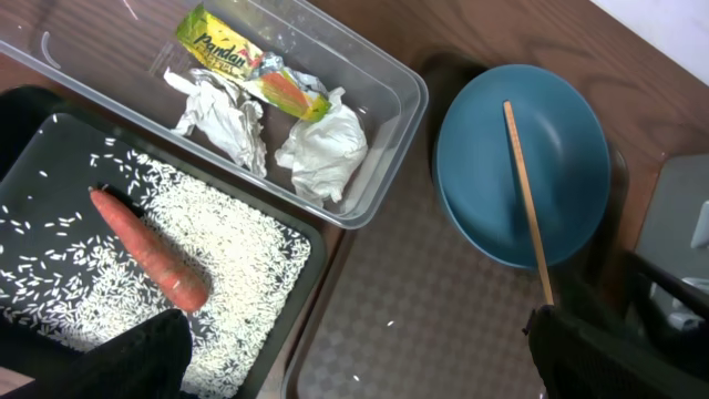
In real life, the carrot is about 12.7 cm long.
